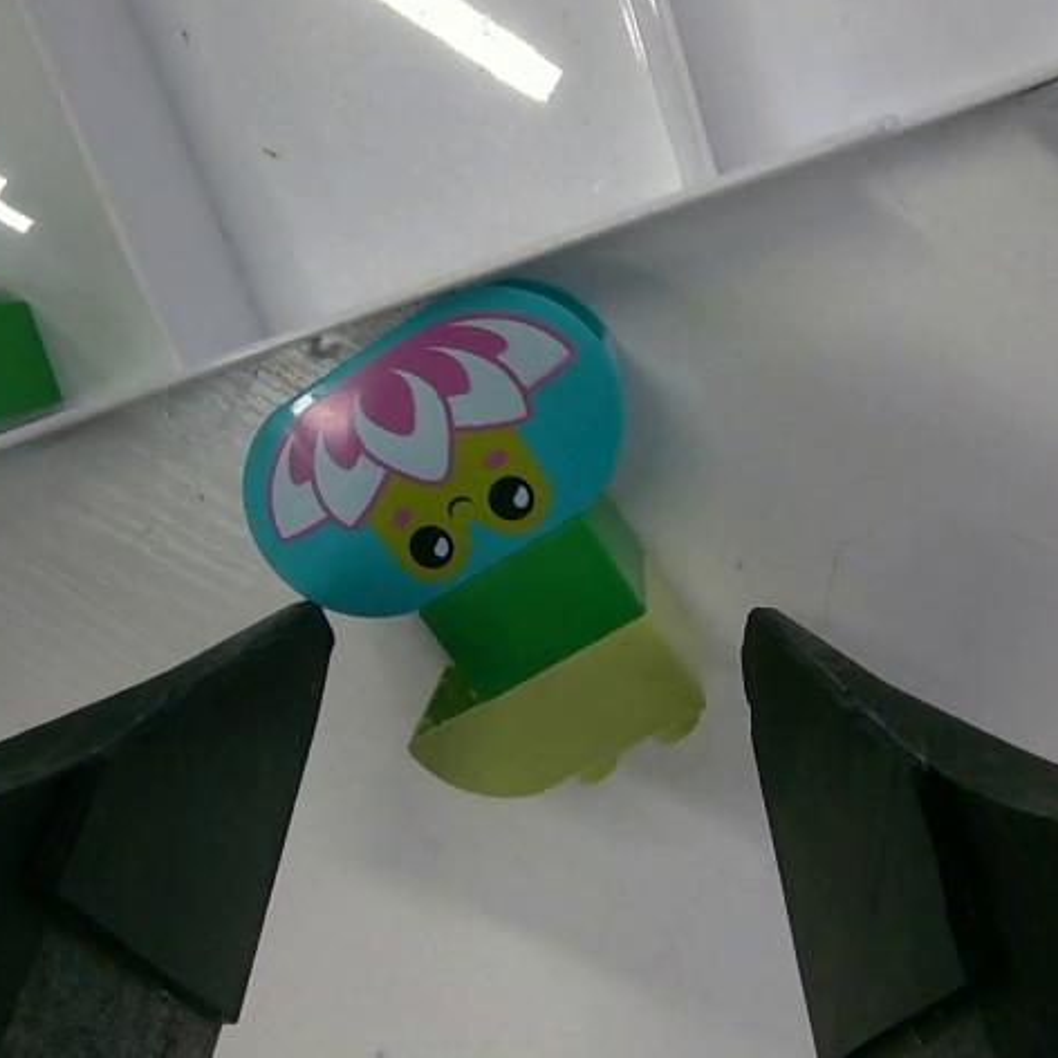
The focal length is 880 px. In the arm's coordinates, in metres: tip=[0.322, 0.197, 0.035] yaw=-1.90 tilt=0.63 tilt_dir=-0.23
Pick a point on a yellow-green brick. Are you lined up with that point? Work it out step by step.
Yellow-green brick: at (557, 709)
Where the gripper would land if lowered straight down: (531, 624)
Error right in the image ~ 0.004 m
Error up in the image ~ -0.012 m
Image right, in the arm's axes = (cos(yaw), sin(yaw)) = (cos(-1.90), sin(-1.90)) = (-0.323, -0.946)
Image up, in the arm's axes = (-sin(yaw), cos(yaw)) = (0.946, -0.323)
Move = error right * image right + error up * image up = 0.004 * (-0.323, -0.946) + (-0.012) * (0.946, -0.323) = (-0.013, 0.000) m
Goal = tip + move = (0.322, 0.197) + (-0.013, 0.000) = (0.309, 0.197) m
Distance to move = sqrt((-0.013)**2 + 0.000**2) = 0.013 m
Lined up (within 0.02 m)? 0.013 < 0.02, so yes
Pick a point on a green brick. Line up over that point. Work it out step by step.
Green brick: at (525, 599)
Where the gripper would land if lowered straight down: (531, 624)
Error right in the image ~ 0.000 m
Error up in the image ~ 0.007 m
Image right, in the arm's axes = (cos(yaw), sin(yaw)) = (cos(-1.90), sin(-1.90)) = (-0.323, -0.946)
Image up, in the arm's axes = (-sin(yaw), cos(yaw)) = (0.946, -0.323)
Move = error right * image right + error up * image up = 0.000 * (-0.323, -0.946) + 0.007 * (0.946, -0.323) = (0.007, -0.002) m
Goal = tip + move = (0.322, 0.197) + (0.007, -0.002) = (0.329, 0.195) m
Distance to move = sqrt(0.007**2 + (-0.002)**2) = 0.007 m
Lined up before the move (within 0.02 m)? 0.007 < 0.02, so yes
